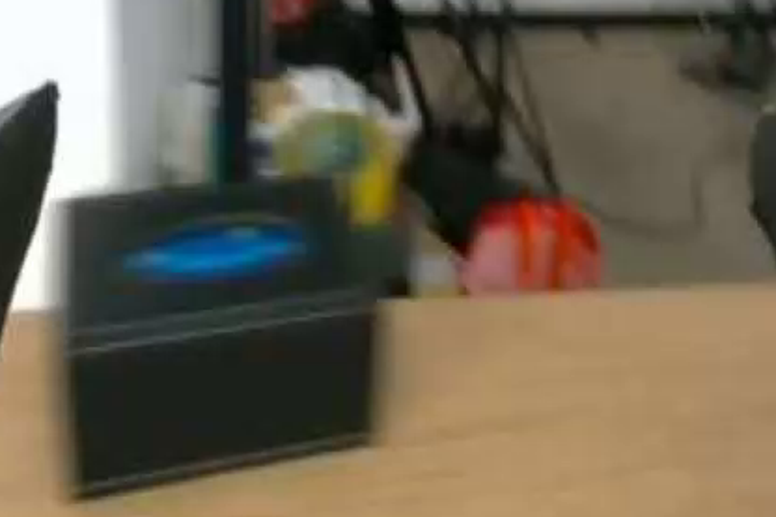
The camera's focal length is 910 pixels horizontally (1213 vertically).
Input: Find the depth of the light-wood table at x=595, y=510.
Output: It's 58.3 centimetres away.
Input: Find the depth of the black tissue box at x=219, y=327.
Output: It's 55.1 centimetres away.
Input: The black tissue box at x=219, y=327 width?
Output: The black tissue box at x=219, y=327: about 19.3 centimetres.
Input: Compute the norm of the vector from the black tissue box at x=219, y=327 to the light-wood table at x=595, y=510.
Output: About 25.9 centimetres, straight-line.
